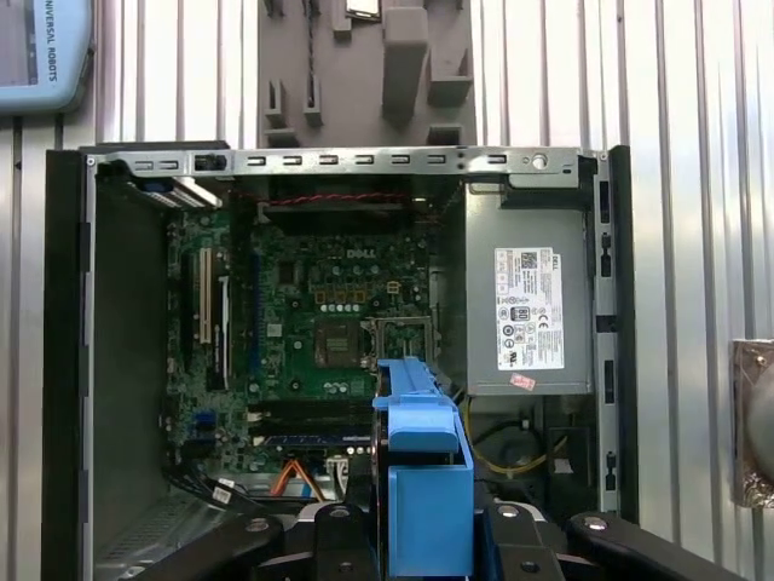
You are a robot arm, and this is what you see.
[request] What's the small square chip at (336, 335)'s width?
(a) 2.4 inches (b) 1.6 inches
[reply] (b)
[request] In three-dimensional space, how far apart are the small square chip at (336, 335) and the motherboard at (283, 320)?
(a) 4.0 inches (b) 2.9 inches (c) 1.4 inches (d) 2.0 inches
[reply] (d)
